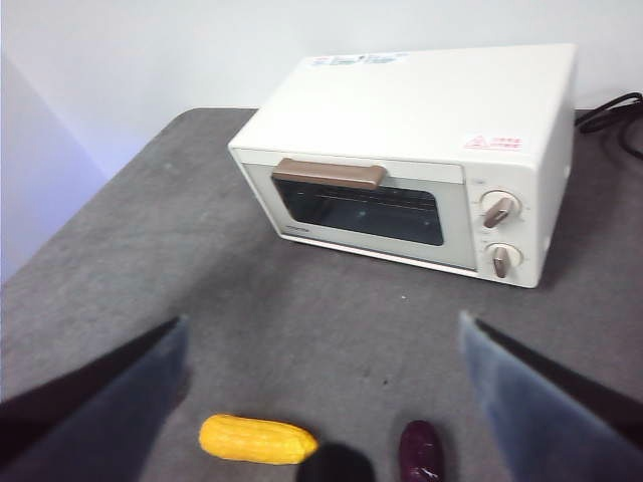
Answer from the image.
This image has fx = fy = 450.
<question>Work out how much the end effector should move sideways and vertically to point at the eggplant.</question>
<answer>You point straight at the eggplant after moving 8.5 centimeters right and 25.9 centimeters down.</answer>
<question>The gripper needs to line up with the oven; what side-to-side move does that take?</question>
<answer>The left/right gap between the gripper fingers and the oven measures 8.2 centimeters right.</answer>
<question>How far does the oven lie from the point of view of this shot?</question>
<answer>The range from the camera to the oven is 44.2 centimeters.</answer>
